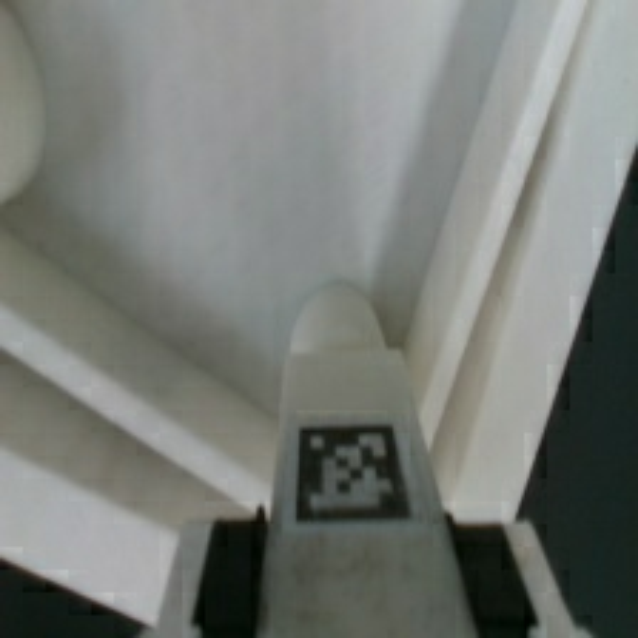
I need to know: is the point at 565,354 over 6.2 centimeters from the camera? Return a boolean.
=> true
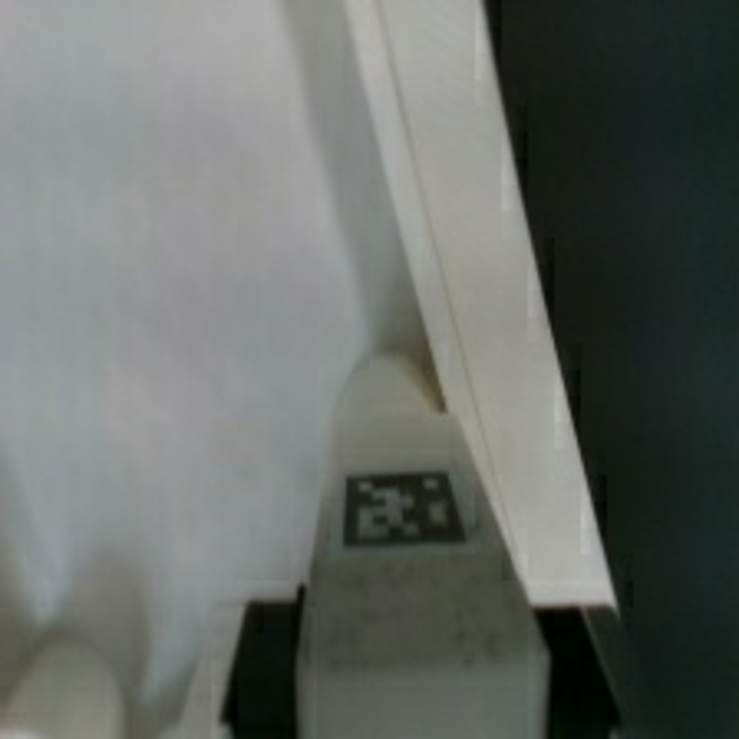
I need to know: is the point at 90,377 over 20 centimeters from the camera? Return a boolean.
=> false
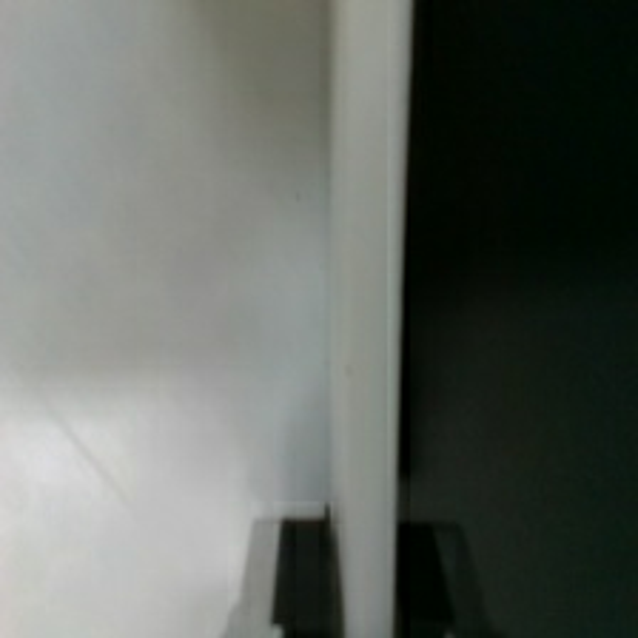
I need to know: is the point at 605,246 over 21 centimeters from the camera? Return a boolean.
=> false
